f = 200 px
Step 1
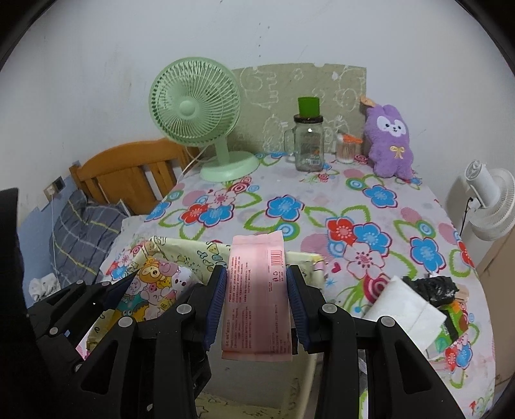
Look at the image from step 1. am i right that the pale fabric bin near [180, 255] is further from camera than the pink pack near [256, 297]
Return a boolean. true
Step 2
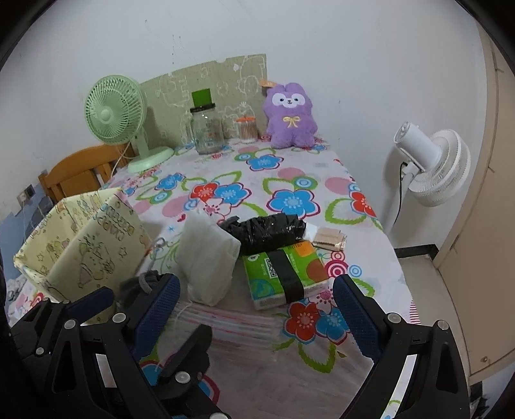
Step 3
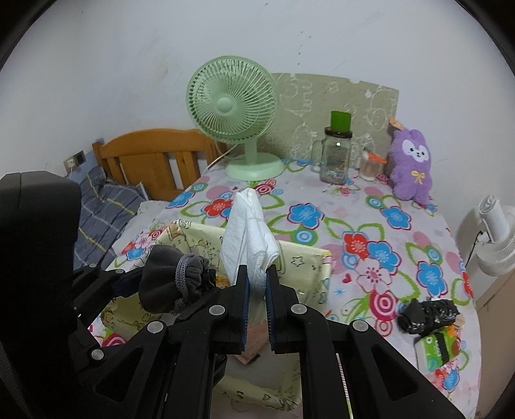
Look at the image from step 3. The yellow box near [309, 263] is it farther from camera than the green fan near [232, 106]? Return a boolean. false
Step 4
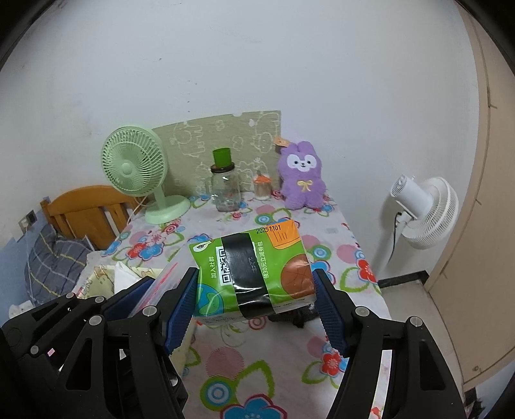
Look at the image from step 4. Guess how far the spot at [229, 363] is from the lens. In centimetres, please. 24.0cm
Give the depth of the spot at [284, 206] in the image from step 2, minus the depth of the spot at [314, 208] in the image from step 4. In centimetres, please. -28.5cm
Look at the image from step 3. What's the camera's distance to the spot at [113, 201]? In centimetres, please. 78.4cm
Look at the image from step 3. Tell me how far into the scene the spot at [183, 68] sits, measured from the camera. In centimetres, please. 52.7cm
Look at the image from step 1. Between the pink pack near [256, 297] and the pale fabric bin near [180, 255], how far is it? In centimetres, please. 13.5cm
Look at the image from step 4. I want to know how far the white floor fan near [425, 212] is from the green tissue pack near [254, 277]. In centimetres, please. 72.7cm
